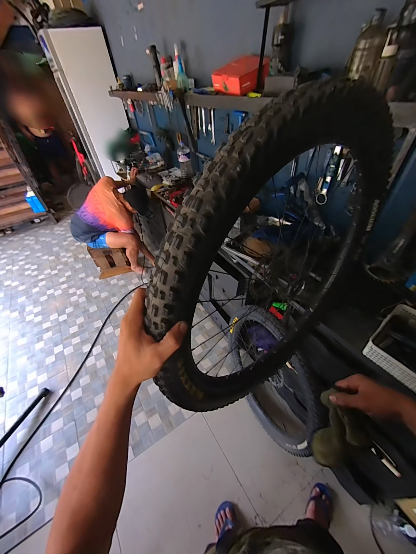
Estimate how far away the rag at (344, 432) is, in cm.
50.6
